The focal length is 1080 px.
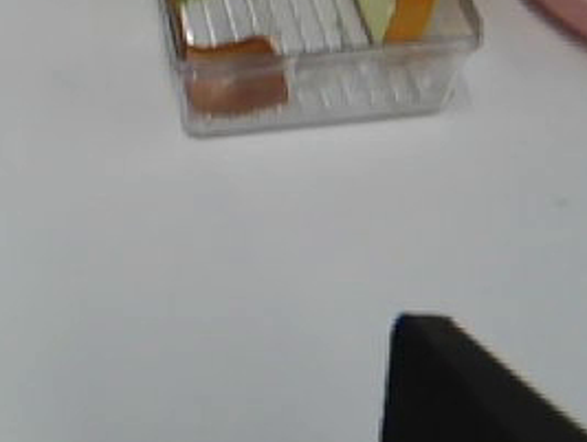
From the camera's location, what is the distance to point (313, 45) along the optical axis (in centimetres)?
52.2

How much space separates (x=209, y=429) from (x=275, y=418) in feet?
0.08

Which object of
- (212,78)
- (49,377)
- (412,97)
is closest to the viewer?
(49,377)

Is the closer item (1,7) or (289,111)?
(289,111)

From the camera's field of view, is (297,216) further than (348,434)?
Yes

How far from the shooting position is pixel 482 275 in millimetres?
453

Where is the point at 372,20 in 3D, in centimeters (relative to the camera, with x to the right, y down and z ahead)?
(3.8, -9.5, 51.6)

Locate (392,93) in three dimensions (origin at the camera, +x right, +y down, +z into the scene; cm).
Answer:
(4.4, -5.7, 48.7)

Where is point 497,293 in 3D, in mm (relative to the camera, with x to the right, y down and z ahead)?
(80, 28, 449)

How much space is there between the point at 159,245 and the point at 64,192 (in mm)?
48

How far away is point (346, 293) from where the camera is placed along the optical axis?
44.1 cm

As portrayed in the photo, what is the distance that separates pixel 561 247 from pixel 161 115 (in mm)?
178

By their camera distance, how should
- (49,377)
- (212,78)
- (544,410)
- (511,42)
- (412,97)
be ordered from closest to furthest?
1. (544,410)
2. (49,377)
3. (212,78)
4. (412,97)
5. (511,42)

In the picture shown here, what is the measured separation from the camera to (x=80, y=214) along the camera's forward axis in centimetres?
44.8

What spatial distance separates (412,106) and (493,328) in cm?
11.1

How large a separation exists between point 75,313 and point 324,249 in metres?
0.10

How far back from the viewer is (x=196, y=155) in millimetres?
473

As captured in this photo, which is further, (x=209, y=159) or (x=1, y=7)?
(x=1, y=7)

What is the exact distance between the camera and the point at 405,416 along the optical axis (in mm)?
116

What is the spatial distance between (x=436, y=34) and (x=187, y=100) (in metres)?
0.12

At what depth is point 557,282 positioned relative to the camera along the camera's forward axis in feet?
1.50

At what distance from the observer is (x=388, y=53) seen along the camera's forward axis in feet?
1.51

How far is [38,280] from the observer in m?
0.43
